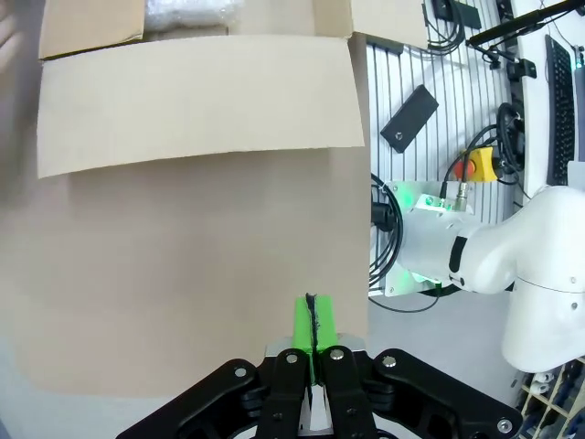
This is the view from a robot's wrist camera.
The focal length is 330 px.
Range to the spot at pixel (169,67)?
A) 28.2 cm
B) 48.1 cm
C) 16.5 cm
A)
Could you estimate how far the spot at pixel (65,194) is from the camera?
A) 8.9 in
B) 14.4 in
B)
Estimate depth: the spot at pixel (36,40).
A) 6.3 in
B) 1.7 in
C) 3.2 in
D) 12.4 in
D)
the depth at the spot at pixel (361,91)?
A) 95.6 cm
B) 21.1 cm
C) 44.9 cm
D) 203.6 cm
C)
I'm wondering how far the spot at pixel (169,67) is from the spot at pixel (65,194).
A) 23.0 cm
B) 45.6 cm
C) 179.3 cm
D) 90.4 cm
A)
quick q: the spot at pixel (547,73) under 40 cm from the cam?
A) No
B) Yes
A)
